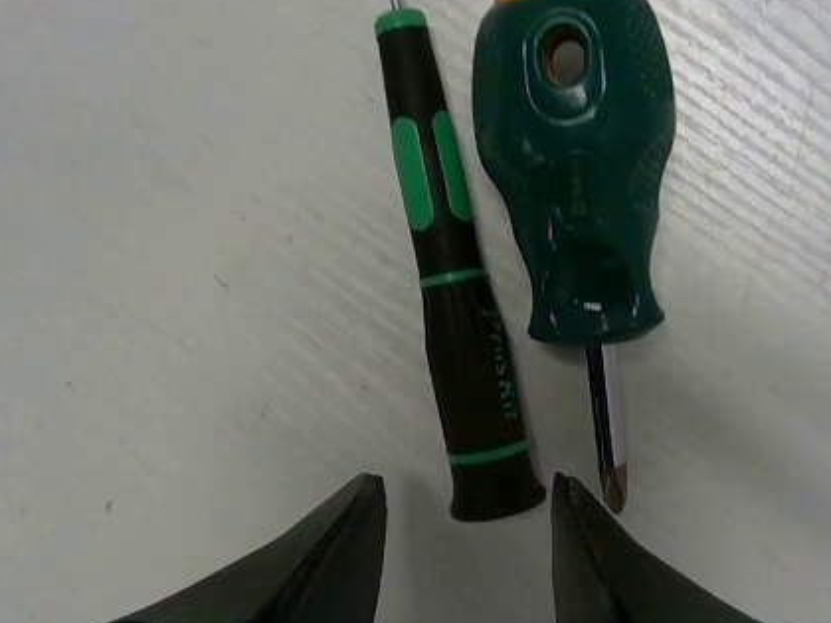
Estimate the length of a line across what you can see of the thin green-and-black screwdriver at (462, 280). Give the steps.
Actual span ≈ 9.8 cm
Opposite edges: (419, 10), (500, 516)
Apparent span = √((500 − 419)² + (516 − 10)²) = 512 px
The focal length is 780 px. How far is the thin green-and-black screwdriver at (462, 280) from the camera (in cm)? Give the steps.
Distance from the camera = focal length × actual span ÷ apparent span = 780 × 9.8 ÷ 512 = 14.9 cm
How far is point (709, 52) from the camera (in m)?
0.14
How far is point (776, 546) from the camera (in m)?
0.16
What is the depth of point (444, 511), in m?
0.17
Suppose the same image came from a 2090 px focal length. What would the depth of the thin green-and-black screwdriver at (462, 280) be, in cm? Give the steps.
Distance from the camera = focal length × actual span ÷ apparent span = 2090 × 9.8 ÷ 512 = 40.0 cm
